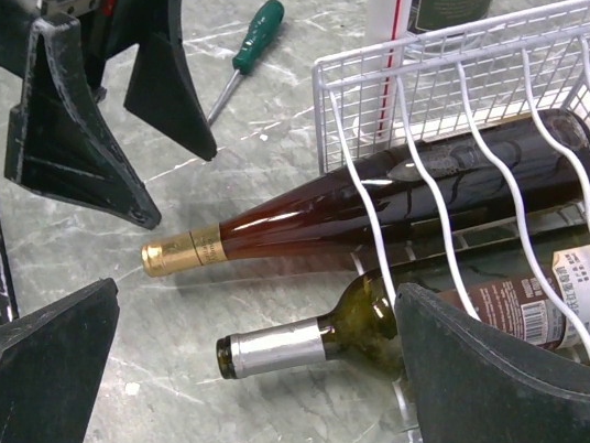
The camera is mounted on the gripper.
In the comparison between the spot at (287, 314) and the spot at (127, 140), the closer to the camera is the spot at (287, 314).
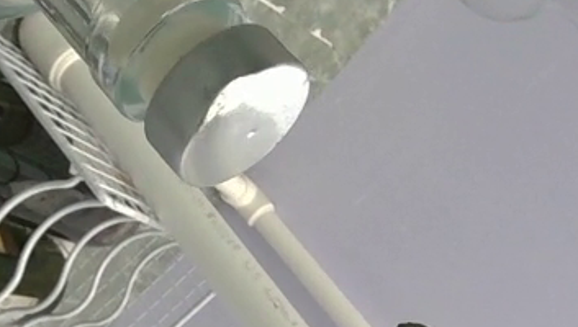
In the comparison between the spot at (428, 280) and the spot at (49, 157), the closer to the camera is the spot at (49, 157).
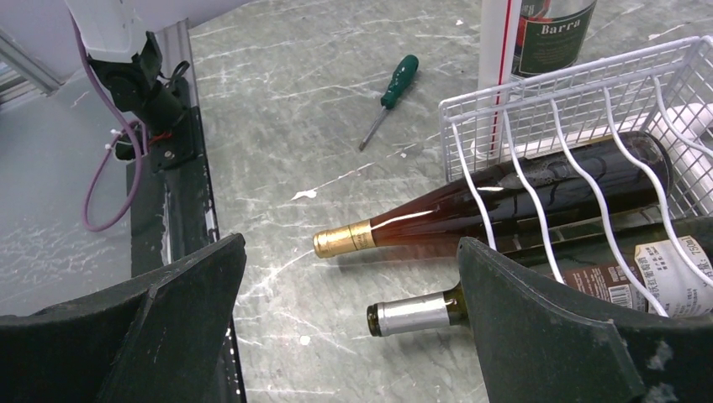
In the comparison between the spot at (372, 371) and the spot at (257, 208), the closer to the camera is the spot at (372, 371).
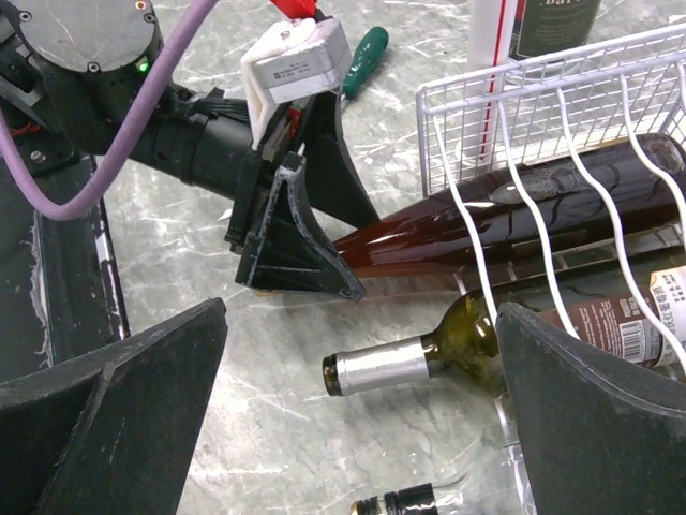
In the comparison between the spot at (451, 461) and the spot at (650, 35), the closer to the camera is the spot at (650, 35).
